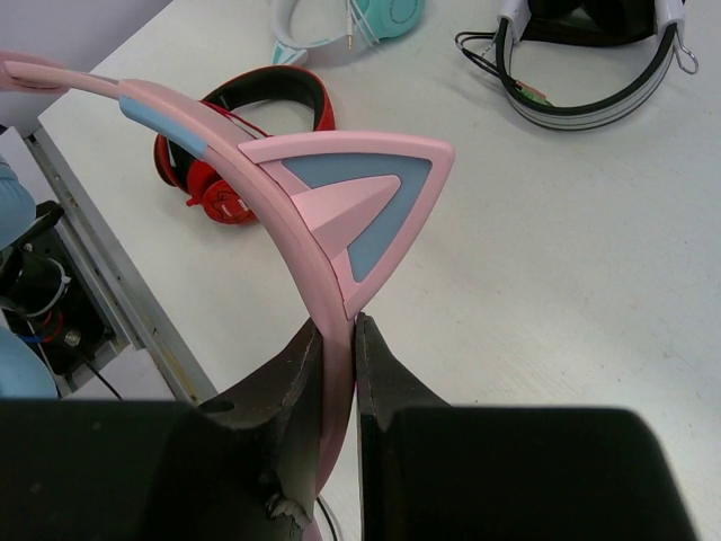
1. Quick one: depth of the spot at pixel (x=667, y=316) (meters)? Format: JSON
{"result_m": 0.328}
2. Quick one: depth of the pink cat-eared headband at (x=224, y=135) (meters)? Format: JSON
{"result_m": 0.107}
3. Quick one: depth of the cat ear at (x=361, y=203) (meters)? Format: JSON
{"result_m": 0.111}
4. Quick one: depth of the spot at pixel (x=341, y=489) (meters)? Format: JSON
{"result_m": 0.344}
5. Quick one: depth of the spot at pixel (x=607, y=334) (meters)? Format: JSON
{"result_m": 0.334}
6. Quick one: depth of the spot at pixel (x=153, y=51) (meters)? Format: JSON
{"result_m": 0.598}
